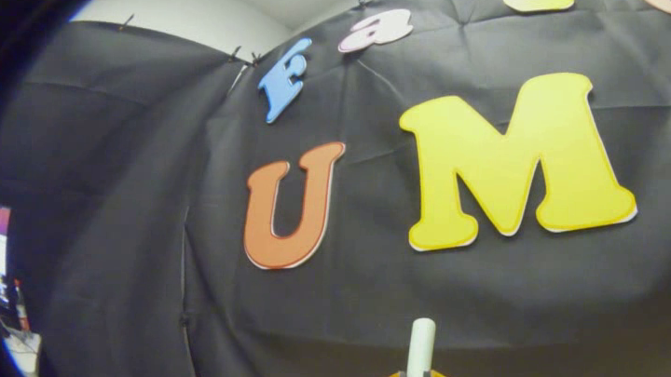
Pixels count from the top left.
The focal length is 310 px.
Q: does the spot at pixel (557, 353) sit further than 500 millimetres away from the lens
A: No.
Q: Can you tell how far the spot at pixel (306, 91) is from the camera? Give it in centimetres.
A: Approximately 88 centimetres.
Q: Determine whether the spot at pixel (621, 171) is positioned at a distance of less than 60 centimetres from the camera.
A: Yes.
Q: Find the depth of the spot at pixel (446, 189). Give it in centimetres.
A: Approximately 47 centimetres.
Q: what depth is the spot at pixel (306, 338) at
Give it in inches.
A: Approximately 20 inches.
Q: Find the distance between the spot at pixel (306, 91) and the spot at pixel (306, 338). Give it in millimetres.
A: Approximately 748 millimetres.
